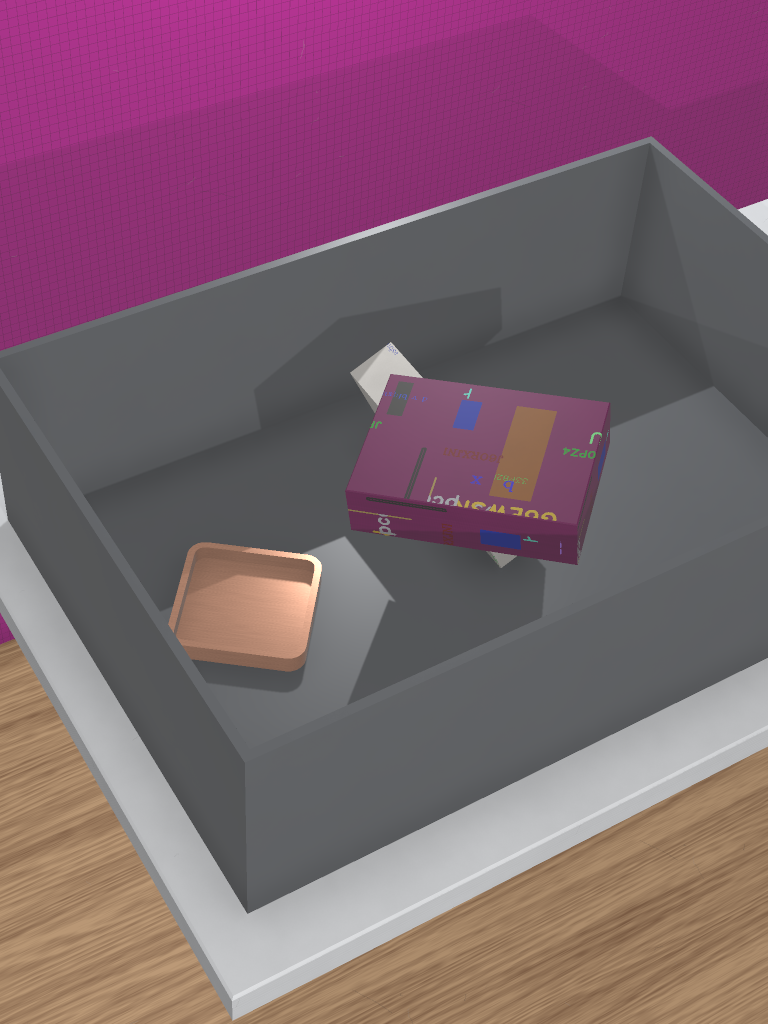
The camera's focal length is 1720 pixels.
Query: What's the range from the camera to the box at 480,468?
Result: 4.0 ft
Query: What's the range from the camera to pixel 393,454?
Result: 4.0 ft
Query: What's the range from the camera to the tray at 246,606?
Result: 4.2 ft
